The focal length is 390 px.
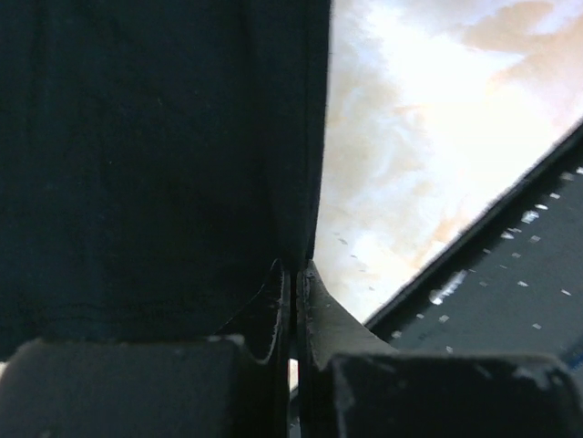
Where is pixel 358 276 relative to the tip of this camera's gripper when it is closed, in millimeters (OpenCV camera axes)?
(25, 3, 6)

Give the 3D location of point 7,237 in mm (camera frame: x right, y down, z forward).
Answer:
(-110, 7, 152)

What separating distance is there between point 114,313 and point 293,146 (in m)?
0.099

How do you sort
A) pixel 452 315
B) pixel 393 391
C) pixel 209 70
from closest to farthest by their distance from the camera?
pixel 393 391 → pixel 209 70 → pixel 452 315

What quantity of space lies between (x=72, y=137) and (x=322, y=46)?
0.095m

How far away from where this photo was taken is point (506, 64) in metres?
0.135

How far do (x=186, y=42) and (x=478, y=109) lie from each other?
0.105 metres

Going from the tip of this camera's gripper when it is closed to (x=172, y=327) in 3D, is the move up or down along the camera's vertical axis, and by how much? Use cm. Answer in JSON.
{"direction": "down", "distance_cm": 2.5}

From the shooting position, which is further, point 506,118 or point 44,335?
point 44,335

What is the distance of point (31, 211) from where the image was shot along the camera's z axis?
150 mm

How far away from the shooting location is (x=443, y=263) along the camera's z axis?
0.154 meters

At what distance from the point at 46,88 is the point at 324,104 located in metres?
0.098

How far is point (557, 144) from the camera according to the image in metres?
0.141

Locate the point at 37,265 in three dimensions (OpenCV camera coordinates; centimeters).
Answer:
(-10.0, 1.8, 15.4)

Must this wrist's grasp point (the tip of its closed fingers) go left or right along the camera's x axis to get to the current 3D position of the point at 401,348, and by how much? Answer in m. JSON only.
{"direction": "right", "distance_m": 0.044}

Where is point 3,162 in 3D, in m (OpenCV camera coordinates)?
(-0.107, -0.021, 0.145)

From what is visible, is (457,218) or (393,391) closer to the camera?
(393,391)

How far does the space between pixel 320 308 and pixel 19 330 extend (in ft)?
0.455

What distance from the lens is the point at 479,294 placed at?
15.4cm

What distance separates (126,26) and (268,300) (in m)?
0.104

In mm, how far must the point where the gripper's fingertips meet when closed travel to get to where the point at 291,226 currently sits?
17

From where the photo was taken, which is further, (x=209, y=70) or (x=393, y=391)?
(x=209, y=70)

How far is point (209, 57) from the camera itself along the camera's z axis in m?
0.135

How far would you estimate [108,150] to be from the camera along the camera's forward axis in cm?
14.4

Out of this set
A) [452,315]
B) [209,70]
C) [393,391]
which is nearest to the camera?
[393,391]

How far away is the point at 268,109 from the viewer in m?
0.138

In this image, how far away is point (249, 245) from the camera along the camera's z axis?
0.499 ft
